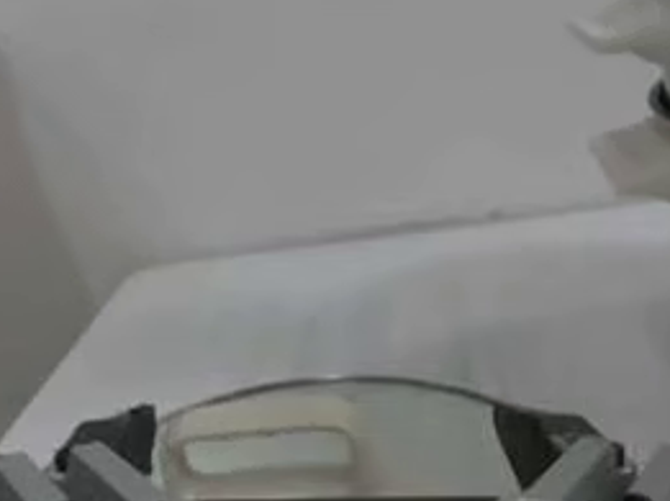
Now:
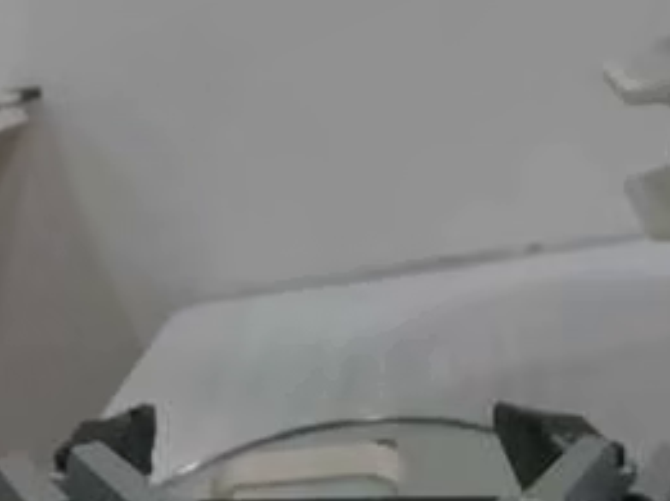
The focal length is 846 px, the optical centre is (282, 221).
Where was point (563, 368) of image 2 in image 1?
[521, 330]
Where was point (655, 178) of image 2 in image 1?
[621, 136]
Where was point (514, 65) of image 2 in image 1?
[479, 28]
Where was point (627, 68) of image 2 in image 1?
[595, 18]
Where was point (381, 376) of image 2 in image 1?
[339, 336]
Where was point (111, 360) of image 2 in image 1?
[61, 317]
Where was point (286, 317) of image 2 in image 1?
[244, 279]
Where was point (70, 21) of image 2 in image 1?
out of view
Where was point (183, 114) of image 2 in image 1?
[142, 70]
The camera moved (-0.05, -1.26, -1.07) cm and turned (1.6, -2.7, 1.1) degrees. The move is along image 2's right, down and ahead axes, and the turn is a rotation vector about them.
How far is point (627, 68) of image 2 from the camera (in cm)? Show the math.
Same point in image 1: (595, 18)
Lens distortion: small
Corrected for the turn = (595, 18) rotated by (-1.6, 2.7, -1.1) degrees = (635, 33)
Shift in y = 33 − 68 = -35 px
Pixels from centre = 33 − 221 = -188 px
Depth = (focal length × move down − pixels from centre × move ahead) / shift = (846 × (-1.26) − (-188) × (-1.07)) / (-35) = (-1065.96 − 201.16) / (-35) = -1267.12 / (-35) = 36.2 cm
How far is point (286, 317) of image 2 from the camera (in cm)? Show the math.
Same point in image 1: (244, 279)
Lens distortion: small
Corrected for the turn = (244, 279) rotated by (-1.6, 2.7, -1.1) degrees = (285, 303)
Shift in y = 303 − 317 = -14 px
Pixels from centre = 303 − 221 = 82 px
Depth = (focal length × move down − pixels from centre × move ahead) / shift = (846 × (-1.26) − 82 × (-1.07)) / (-14) = (-1065.96 − (-87.74)) / (-14) = -978.22 / (-14) = 69.9 cm
